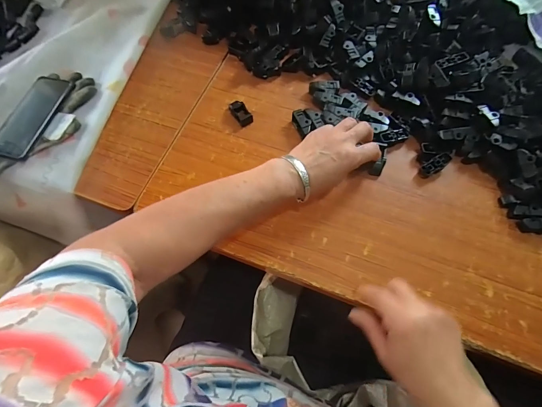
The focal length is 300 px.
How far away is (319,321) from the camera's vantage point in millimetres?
584

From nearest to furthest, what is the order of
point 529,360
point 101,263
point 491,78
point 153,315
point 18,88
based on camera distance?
point 101,263 < point 529,360 < point 491,78 < point 18,88 < point 153,315

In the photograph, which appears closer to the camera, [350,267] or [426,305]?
[426,305]

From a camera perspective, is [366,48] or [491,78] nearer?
[491,78]

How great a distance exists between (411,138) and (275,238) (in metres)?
0.27

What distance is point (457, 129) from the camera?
44.5 cm

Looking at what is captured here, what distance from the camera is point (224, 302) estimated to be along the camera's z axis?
1.841 ft

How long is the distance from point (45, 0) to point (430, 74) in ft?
2.54

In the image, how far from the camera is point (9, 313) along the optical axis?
0.18 meters

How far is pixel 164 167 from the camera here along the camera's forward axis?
47.1 cm

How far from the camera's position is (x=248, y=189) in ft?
1.16

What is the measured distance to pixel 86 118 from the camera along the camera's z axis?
1.648 ft

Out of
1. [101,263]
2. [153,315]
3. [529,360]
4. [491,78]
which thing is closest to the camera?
[101,263]

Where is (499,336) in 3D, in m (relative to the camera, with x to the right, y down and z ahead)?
(0.274, 0.160, 0.362)

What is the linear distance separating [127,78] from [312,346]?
1.975ft

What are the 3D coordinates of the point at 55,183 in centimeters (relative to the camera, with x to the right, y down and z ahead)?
(-32.9, -3.1, 46.0)

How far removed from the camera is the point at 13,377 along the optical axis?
0.16 meters

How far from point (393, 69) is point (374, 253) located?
304 mm

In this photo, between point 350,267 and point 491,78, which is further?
point 491,78

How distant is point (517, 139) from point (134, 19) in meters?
0.71

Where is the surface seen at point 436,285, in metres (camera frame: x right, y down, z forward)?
(0.215, 0.106, 0.391)

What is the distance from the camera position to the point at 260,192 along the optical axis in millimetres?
356

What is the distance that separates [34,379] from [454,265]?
0.44 m
